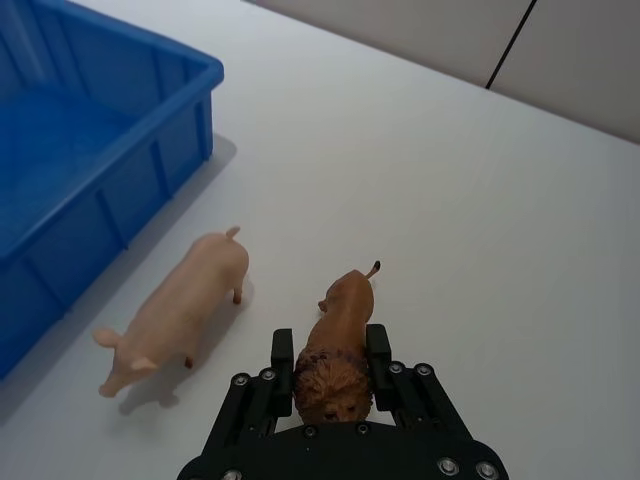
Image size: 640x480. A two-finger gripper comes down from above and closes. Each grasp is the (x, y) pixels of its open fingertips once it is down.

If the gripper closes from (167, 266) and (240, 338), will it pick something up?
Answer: Yes

